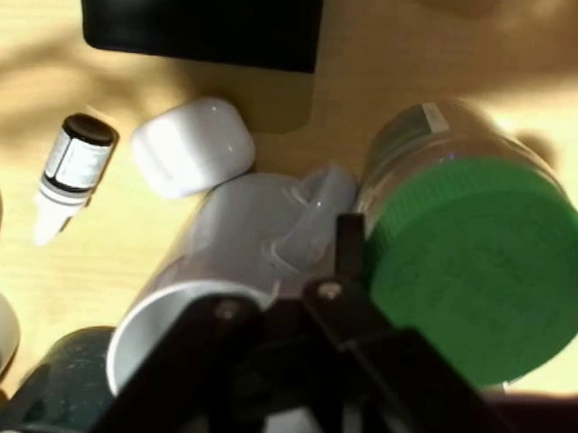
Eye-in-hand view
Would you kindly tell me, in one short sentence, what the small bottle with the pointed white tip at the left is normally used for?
It is normally used for dispensing liquid in small drops.
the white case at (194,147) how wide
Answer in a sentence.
It's about 5.9 centimetres across.
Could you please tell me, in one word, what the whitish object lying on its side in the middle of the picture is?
Mug
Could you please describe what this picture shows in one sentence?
A dark gripper is held over a light wooden surface with a pale mug lying on its side, a jar with a green lid, a small white case, a little dropper bottle and some dark objects.
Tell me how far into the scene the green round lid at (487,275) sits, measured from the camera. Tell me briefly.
Roughly 15.1 centimetres from the viewpoint.
